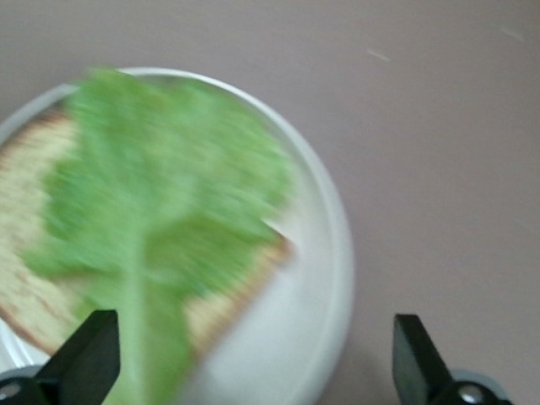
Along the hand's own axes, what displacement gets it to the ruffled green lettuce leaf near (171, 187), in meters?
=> 0.044 left, 0.036 up, 0.062 forward
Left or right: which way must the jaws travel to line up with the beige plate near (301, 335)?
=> right
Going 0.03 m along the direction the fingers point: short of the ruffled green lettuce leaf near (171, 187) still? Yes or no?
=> Yes
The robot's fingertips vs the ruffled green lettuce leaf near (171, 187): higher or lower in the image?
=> Lower
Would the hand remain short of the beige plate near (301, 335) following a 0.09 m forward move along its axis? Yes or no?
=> No
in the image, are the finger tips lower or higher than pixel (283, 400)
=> Higher
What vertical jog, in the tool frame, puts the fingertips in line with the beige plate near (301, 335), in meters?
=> 0.041 down
